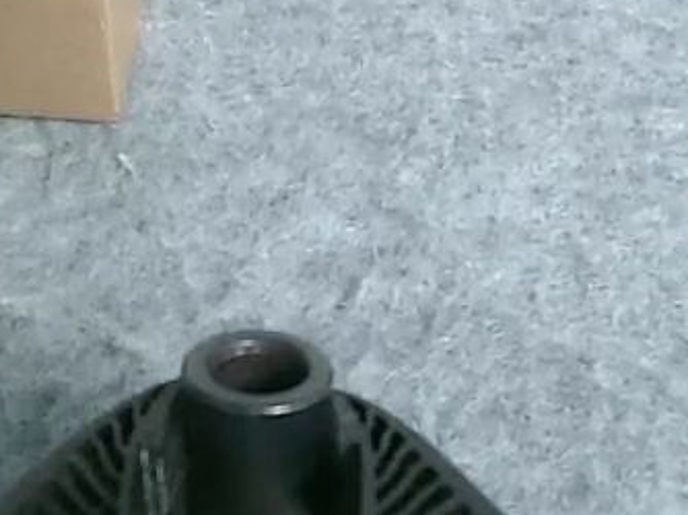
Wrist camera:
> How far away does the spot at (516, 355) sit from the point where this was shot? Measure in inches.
Approx. 8.3 inches
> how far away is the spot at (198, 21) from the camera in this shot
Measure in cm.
Approx. 26.5 centimeters
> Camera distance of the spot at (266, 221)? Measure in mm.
Approx. 226 millimeters
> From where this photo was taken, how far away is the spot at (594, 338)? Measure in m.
Approx. 0.216 meters
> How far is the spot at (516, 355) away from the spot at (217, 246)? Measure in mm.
Approx. 74 millimeters
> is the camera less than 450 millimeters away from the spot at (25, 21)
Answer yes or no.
Yes
